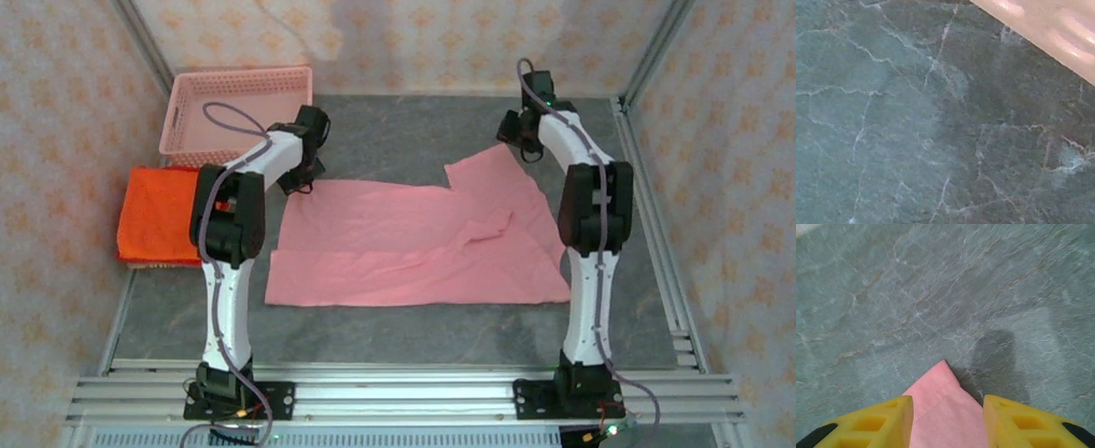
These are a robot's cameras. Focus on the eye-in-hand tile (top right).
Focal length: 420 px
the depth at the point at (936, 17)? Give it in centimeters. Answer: roughly 9.6 centimeters
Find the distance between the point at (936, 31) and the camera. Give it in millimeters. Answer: roughly 96 millimeters
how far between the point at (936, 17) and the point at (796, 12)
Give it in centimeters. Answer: roughly 3.3 centimeters
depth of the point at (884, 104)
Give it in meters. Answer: roughly 0.097 meters
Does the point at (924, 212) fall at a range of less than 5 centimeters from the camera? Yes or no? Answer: no
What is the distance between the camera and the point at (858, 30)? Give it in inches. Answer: roughly 3.9 inches
